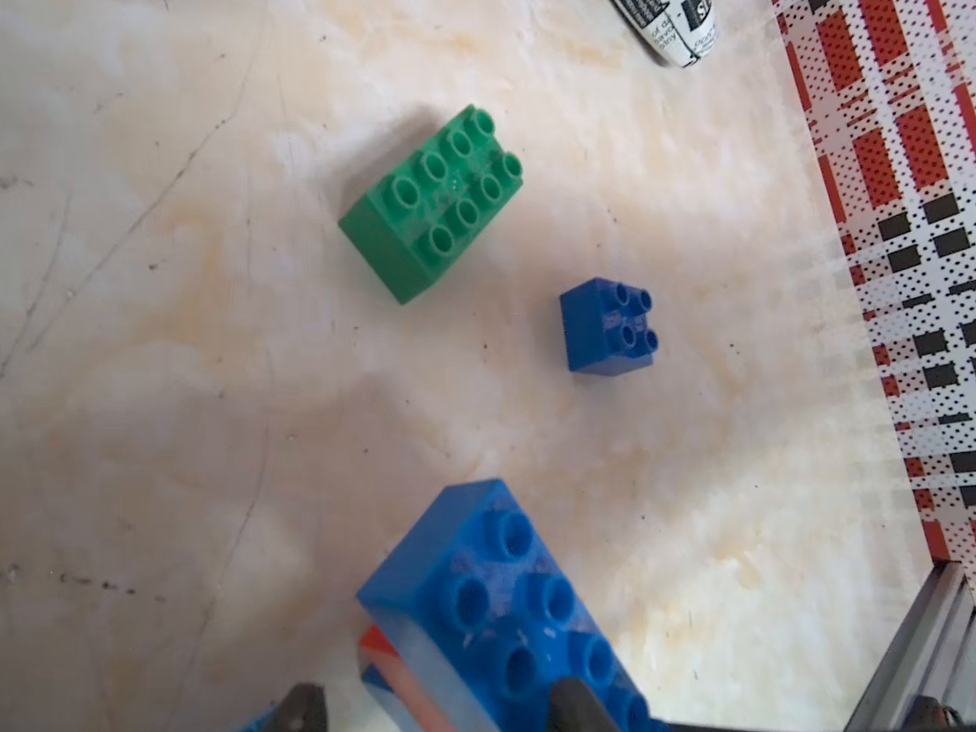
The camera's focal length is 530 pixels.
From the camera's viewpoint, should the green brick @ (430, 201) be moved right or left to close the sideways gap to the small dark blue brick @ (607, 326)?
right
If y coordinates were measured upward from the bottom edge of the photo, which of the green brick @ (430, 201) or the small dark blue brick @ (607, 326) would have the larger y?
the green brick
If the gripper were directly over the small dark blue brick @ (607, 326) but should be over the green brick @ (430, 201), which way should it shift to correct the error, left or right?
left
